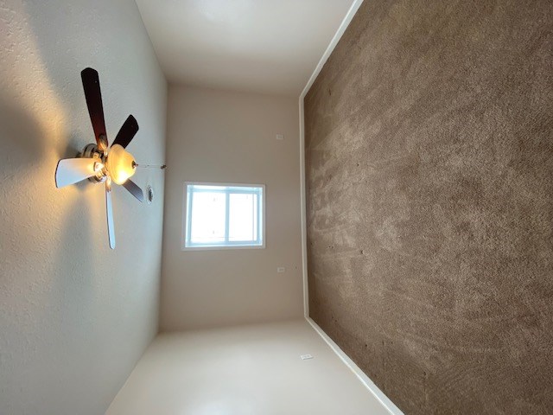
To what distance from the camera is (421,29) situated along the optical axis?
5.14 ft

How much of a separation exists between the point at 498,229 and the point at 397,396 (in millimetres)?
1471

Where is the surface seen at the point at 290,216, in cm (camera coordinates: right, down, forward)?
(23, 15, 375)

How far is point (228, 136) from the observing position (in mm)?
3662

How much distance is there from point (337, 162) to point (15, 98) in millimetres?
2495

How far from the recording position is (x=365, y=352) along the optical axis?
2123mm

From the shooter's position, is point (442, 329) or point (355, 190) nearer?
point (442, 329)

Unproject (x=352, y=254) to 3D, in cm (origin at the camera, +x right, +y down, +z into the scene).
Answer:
(78, 48, 235)

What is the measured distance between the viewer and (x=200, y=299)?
3.33 m

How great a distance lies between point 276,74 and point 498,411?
388 centimetres

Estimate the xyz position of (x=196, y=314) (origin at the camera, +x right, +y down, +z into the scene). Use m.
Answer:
(-1.15, 1.53, 3.29)

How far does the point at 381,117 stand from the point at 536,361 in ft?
5.64

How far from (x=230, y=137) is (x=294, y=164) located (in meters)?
1.13

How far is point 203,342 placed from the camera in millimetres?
2871

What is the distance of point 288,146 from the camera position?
12.7 ft

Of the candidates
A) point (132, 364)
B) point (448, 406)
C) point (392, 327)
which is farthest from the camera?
point (132, 364)

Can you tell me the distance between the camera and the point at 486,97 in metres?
1.18

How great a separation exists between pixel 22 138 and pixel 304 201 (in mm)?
3169

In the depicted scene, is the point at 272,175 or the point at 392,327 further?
the point at 272,175

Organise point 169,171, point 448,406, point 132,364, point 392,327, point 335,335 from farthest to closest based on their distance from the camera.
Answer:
point 169,171 > point 335,335 > point 132,364 > point 392,327 > point 448,406

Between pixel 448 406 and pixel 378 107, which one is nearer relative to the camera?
pixel 448 406

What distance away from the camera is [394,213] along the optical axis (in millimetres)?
1783

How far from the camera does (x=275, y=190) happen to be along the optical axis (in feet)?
12.3
